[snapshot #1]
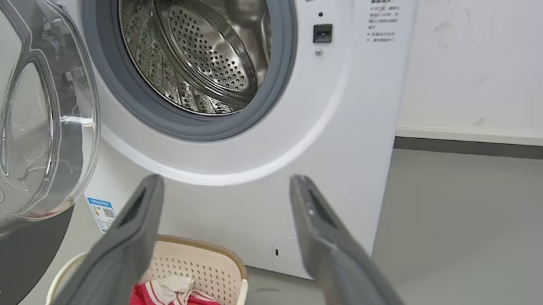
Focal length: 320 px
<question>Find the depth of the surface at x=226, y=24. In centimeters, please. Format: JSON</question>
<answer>{"result_cm": 81.0}</answer>
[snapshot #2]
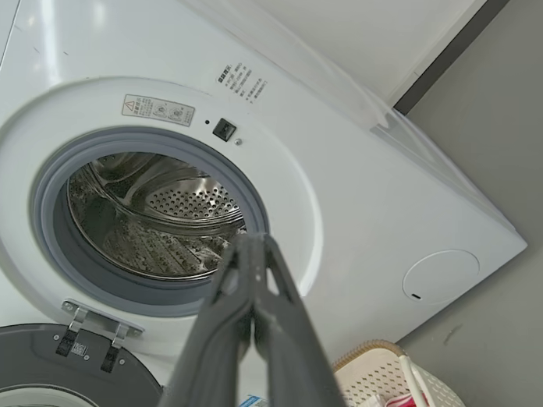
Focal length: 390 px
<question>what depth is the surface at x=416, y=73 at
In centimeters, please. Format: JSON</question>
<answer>{"result_cm": 101.3}</answer>
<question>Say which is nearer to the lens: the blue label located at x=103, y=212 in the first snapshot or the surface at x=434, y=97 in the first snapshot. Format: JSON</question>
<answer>{"result": "blue label located at x=103, y=212 in the first snapshot"}</answer>
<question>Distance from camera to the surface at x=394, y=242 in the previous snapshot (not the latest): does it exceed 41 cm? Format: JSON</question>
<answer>{"result": true}</answer>
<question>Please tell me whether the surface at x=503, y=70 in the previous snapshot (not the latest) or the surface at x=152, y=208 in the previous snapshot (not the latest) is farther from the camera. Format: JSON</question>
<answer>{"result": "surface at x=503, y=70 in the previous snapshot (not the latest)"}</answer>
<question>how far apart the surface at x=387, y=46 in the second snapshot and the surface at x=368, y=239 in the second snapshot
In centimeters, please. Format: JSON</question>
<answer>{"result_cm": 63.5}</answer>
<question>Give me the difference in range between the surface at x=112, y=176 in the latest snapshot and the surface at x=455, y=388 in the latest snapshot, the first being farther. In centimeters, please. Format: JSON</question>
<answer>{"result_cm": 33.1}</answer>
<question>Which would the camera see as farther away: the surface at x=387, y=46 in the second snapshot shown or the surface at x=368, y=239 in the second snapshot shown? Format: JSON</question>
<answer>{"result": "surface at x=387, y=46 in the second snapshot shown"}</answer>
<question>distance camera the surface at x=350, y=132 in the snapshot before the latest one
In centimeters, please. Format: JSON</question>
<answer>{"result_cm": 45.3}</answer>
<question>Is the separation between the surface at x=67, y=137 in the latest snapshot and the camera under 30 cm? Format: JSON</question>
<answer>{"result": false}</answer>
